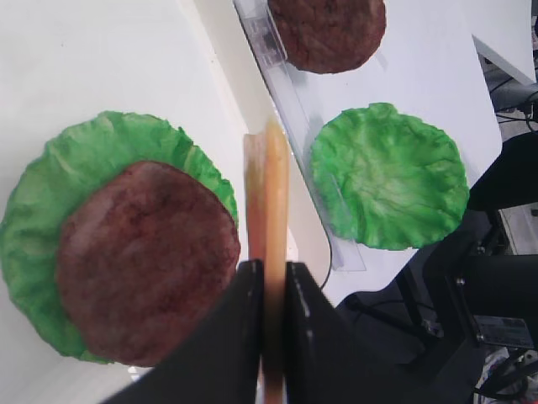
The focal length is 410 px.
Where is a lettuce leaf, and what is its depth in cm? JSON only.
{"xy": [389, 172], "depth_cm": 30.4}
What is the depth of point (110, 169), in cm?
20.0
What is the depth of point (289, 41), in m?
0.302
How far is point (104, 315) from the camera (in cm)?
16.8
